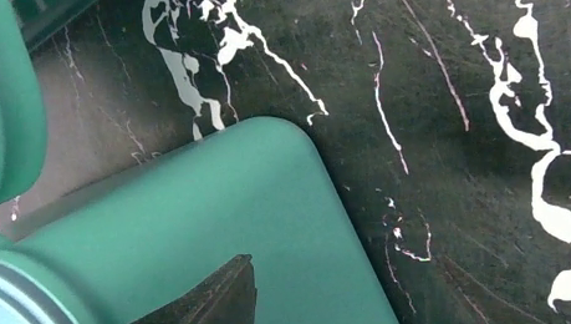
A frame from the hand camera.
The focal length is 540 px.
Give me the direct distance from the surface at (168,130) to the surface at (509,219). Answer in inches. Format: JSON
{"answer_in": 6.1}
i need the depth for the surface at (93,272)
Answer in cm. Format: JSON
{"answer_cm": 13.3}
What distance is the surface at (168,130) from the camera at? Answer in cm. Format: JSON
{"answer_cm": 25.8}
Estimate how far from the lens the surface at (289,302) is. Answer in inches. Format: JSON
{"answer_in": 7.0}
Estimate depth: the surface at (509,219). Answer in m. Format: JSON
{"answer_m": 0.191}
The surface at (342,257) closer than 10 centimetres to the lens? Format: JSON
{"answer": false}
